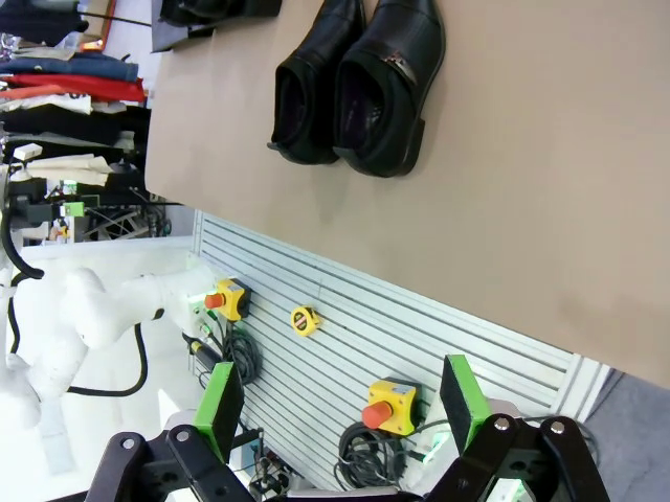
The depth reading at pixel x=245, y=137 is 26 inches.
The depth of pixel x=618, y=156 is 11 inches.
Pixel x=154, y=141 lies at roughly 36 inches from the camera.
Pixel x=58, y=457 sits 62 inches from the camera.
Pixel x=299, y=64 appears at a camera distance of 16 inches.
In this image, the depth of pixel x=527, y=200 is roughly 14 inches.
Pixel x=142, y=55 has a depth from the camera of 138 inches.
